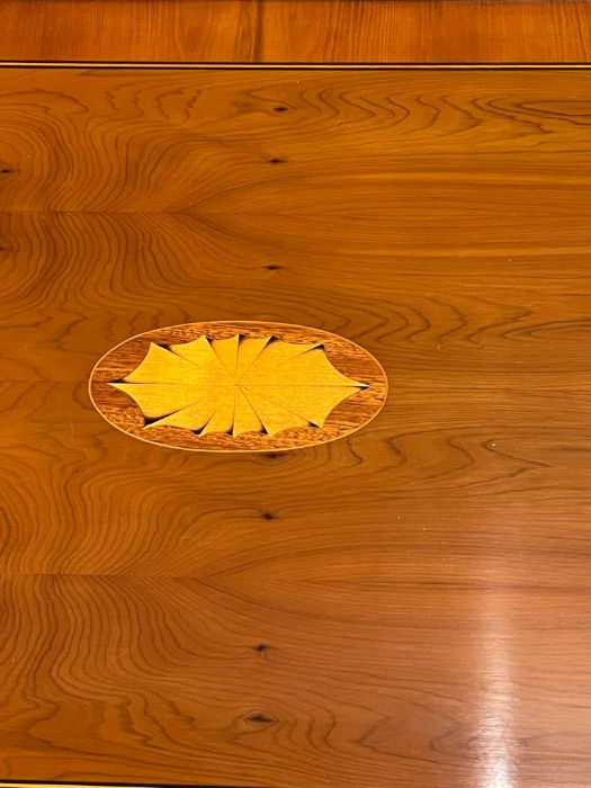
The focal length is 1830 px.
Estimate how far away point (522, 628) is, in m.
0.92
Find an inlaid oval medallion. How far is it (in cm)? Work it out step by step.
Location: (239, 387)
Edge pixels: (90, 385), (385, 387)
Apparent size = sqrt((385 - 90)^2 + (387 - 385)^2) = 295 px
Real size: about 16.0 cm
Depth = focal length * real size / apparent size = 1830 * 16.0 / 295 = 99.3 cm
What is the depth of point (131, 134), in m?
1.10
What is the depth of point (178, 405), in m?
0.99
